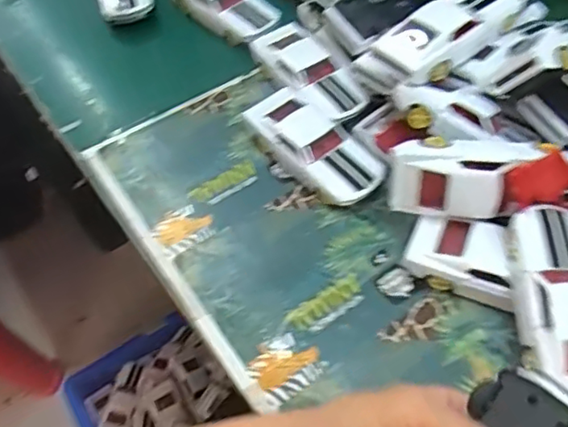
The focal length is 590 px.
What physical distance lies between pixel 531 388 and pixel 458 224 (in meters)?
0.171

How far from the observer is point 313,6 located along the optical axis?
1.889ft

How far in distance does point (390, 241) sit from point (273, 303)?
0.102 meters

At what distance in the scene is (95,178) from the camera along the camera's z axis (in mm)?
516

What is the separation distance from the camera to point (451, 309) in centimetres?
41.6

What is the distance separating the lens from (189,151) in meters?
0.530

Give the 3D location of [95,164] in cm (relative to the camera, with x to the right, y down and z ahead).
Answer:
(-16.3, -4.3, 52.5)

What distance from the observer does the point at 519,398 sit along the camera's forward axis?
27.1 cm

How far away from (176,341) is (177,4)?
0.691m

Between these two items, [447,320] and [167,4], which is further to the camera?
[167,4]

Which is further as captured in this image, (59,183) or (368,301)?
(59,183)

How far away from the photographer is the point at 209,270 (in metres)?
0.451

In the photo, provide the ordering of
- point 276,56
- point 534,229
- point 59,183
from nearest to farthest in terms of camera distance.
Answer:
point 534,229 < point 276,56 < point 59,183

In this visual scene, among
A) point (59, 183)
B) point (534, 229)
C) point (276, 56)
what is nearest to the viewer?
point (534, 229)

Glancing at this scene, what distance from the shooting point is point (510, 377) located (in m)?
0.280

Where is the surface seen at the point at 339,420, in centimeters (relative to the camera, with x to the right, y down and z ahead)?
(2.6, 9.7, 27.8)

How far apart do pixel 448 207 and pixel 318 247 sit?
0.104m

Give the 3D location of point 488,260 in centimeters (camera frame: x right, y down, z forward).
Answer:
(14.0, 3.2, 39.5)

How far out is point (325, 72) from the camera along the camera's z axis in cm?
53.5

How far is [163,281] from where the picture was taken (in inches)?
17.63

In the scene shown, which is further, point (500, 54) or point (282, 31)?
point (282, 31)

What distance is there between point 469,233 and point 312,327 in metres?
0.130

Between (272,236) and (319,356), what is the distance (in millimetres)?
108
